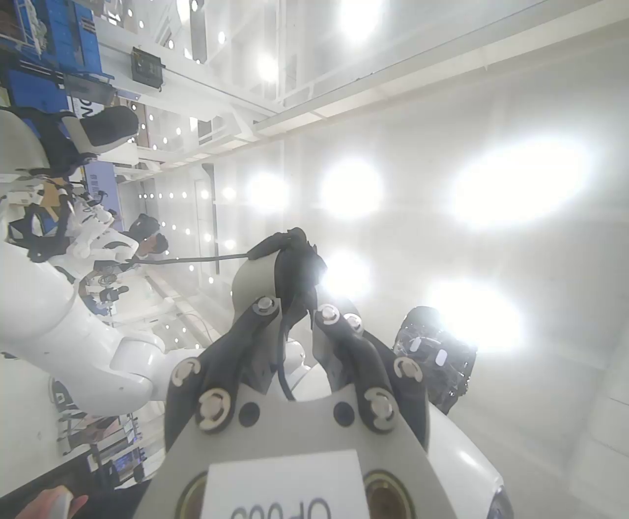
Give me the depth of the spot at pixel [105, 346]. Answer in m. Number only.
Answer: 0.3
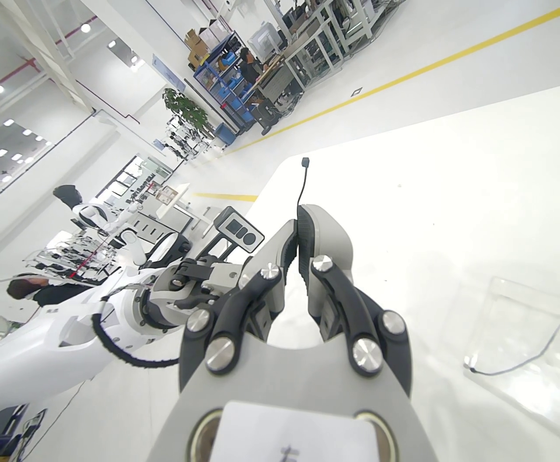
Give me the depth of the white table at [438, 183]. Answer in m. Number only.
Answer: 0.3
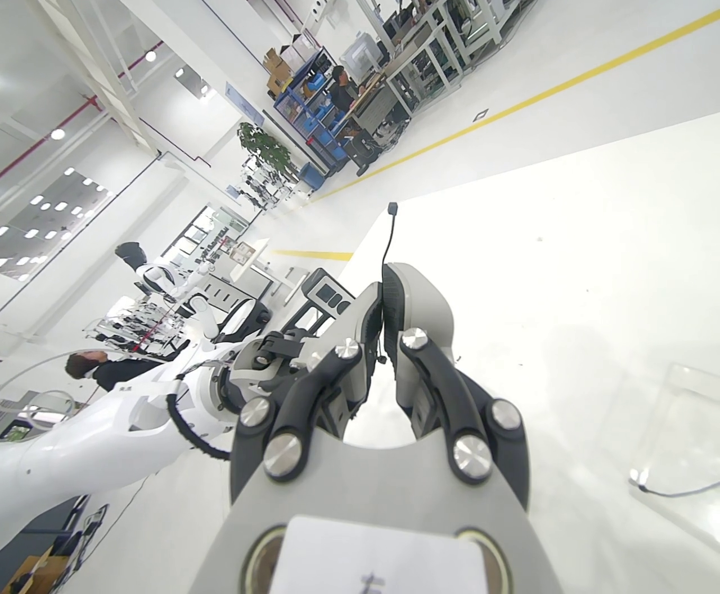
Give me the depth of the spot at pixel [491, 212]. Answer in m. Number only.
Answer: 0.5
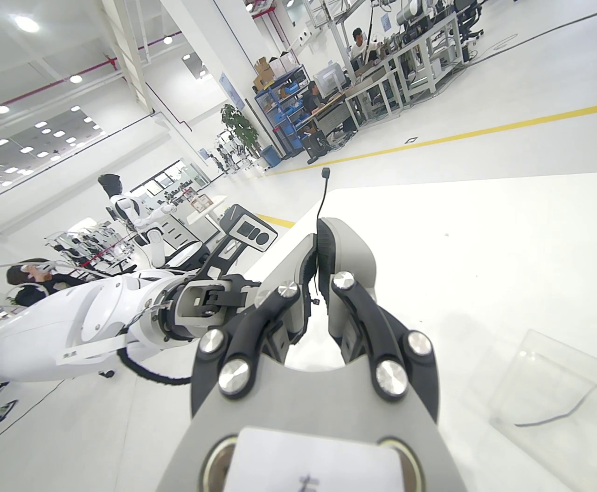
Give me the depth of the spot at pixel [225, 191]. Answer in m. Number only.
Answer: 5.2
